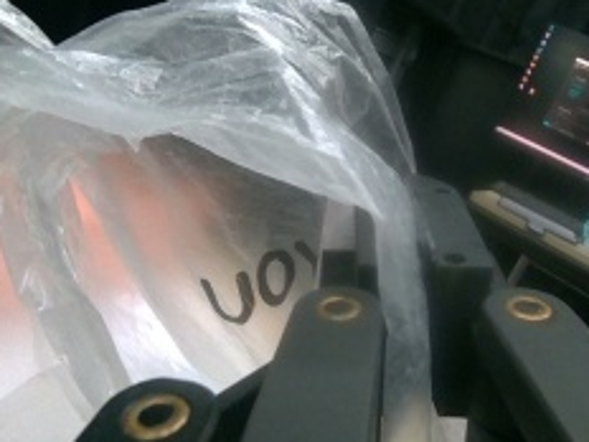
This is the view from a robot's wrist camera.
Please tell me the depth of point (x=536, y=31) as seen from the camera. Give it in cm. 188.0cm.
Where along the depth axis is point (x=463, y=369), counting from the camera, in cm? 8.0cm.
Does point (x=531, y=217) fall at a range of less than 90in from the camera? Yes.
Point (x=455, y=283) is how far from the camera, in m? 0.078m.
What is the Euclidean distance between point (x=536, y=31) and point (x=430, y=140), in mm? 547mm.
